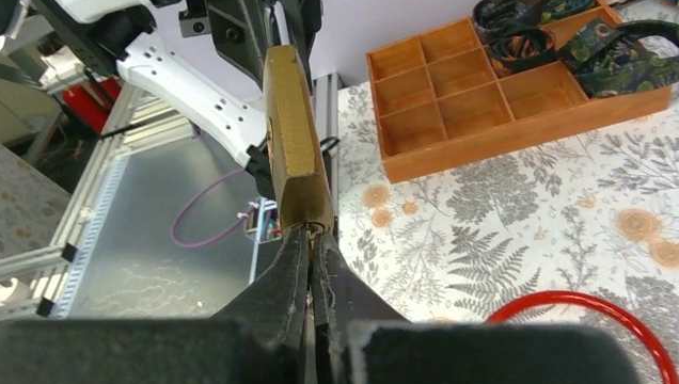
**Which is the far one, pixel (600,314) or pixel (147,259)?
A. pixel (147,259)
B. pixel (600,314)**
A.

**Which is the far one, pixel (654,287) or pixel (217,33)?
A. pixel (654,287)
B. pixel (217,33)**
A.

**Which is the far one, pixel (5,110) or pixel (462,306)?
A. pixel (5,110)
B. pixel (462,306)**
A.

